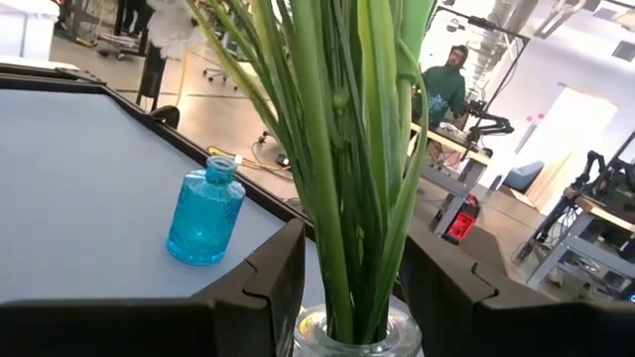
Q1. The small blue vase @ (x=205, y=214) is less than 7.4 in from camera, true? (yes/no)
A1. No.

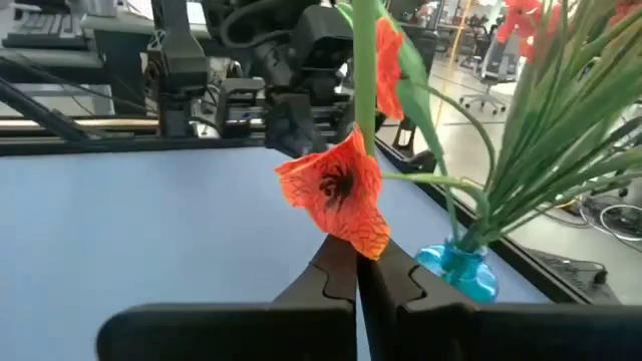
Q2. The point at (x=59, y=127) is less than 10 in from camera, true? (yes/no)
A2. No.

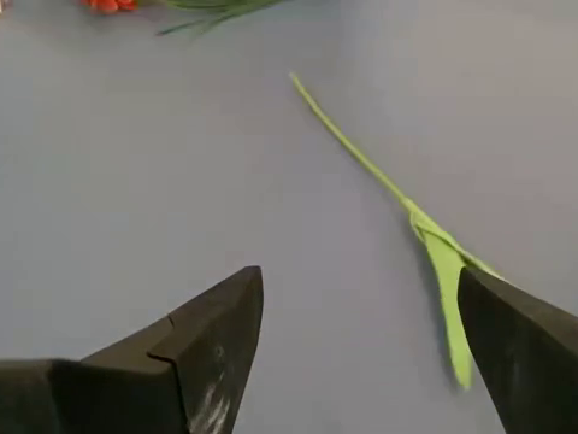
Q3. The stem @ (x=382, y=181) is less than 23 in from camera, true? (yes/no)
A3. Yes.

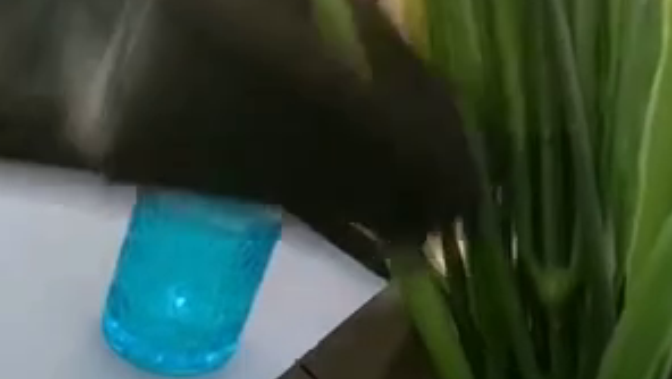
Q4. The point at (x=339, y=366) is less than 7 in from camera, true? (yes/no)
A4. Yes.

